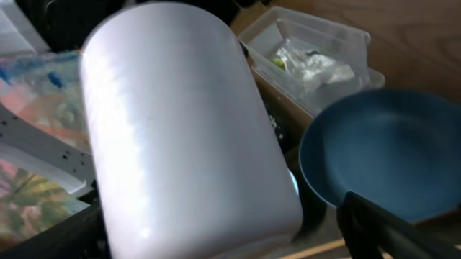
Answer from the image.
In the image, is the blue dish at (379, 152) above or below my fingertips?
above
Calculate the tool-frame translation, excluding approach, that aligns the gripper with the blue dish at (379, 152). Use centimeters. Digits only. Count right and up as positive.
22.2, -10.3
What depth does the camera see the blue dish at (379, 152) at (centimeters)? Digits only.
34.2
